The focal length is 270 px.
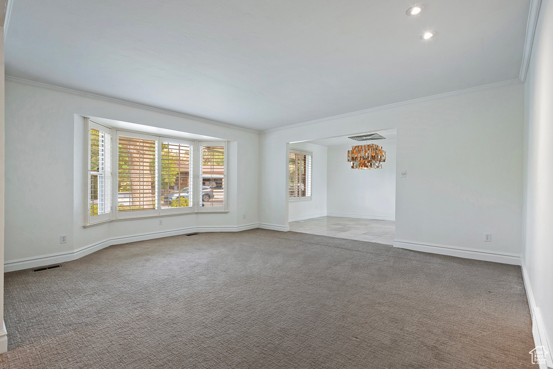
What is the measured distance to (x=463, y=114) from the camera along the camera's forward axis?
438 centimetres

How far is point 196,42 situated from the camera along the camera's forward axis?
2.87 meters

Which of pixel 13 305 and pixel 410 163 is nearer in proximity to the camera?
pixel 13 305

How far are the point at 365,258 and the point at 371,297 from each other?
5.20 ft

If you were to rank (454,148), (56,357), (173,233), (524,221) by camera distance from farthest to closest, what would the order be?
(173,233) > (454,148) > (524,221) > (56,357)

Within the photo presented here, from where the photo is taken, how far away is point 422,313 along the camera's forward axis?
2.48 m

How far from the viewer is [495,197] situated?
4117mm

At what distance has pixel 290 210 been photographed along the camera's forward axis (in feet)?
29.0

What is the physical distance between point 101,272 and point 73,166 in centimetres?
183

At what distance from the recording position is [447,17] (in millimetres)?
2461

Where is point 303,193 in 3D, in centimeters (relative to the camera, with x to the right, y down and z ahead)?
(92, 32, 941)

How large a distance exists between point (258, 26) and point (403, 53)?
1.71 m

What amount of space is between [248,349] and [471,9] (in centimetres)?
329

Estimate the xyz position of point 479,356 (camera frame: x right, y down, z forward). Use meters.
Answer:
(1.38, 1.17, 1.85)

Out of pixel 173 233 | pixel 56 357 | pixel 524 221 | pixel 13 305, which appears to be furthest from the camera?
pixel 173 233

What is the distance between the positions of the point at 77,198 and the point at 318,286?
13.3 feet

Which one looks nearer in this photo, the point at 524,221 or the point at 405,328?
the point at 405,328

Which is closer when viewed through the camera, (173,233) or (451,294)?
(451,294)

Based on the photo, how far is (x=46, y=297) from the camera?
9.41 ft

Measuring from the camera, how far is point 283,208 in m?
6.97

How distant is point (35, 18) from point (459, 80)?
198 inches

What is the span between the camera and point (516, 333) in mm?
2141

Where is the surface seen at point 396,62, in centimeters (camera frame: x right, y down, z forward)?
(148, -150, 337)
